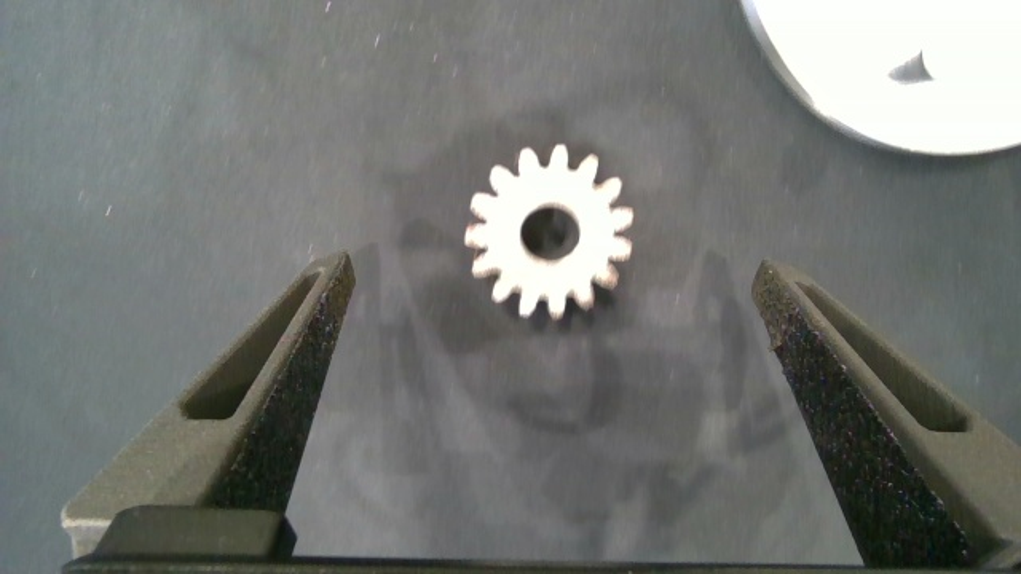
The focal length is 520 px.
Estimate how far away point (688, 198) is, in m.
0.154
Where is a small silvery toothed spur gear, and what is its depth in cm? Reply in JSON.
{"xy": [559, 190], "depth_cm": 13.0}
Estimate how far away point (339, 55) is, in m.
0.140
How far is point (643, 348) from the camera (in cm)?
16.3
